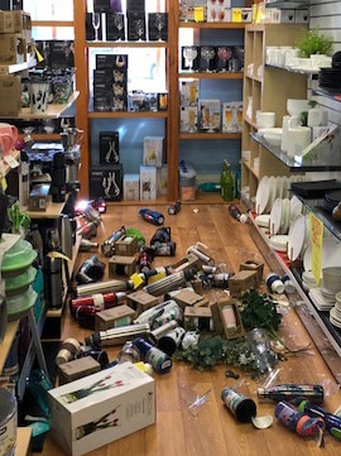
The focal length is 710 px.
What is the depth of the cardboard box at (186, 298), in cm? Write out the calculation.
Edges: (170, 293), (207, 302)
Real size ≈ 20.9 cm
Size in the image = sqrt((207 - 170)^2 + (302 - 293)^2) = 38 px
Distance = focal length * real size / size in the image = 710 * 20.9 / 38 = 390.5 cm
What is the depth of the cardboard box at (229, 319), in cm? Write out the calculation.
Edges: (221, 300), (231, 338)
Real size ≈ 20.2 cm
Size in the image = sqrt((231 - 221)^2 + (338 - 300)^2) = 39 px
Distance = focal length * real size / size in the image = 710 * 20.2 / 39 = 367.7 cm
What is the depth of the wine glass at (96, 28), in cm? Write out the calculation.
Edges: (96, 13), (97, 40)
Real size ≈ 24.6 cm
Size in the image = sqrt((97 - 96)^2 + (40 - 13)^2) = 27 px
Distance = focal length * real size / size in the image = 710 * 24.6 / 27 = 646.9 cm
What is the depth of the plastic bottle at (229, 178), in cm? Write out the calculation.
Edges: (228, 160), (228, 202)
Real size ≈ 38.1 cm
Size in the image = 202 - 160 = 42 px
Distance = focal length * real size / size in the image = 710 * 38.1 / 42 = 644.1 cm
